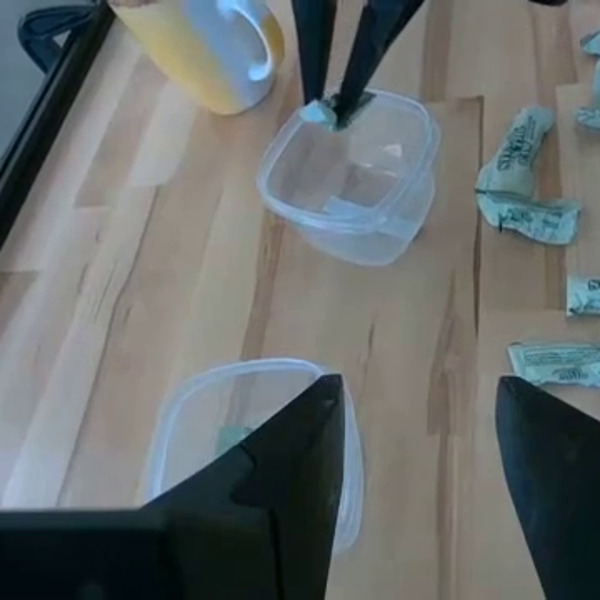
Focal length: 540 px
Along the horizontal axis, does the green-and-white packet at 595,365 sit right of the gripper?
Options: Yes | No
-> Yes
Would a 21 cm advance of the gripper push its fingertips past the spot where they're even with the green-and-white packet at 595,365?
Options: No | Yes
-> Yes
